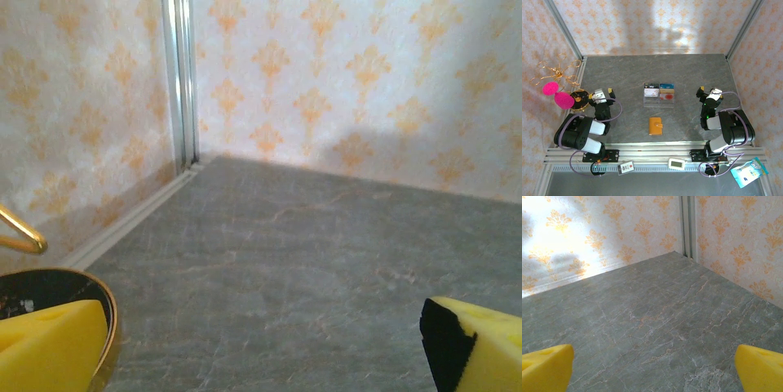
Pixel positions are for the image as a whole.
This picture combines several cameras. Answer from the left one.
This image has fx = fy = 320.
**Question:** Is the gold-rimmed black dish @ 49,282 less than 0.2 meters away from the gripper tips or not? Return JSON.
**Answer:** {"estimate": false}

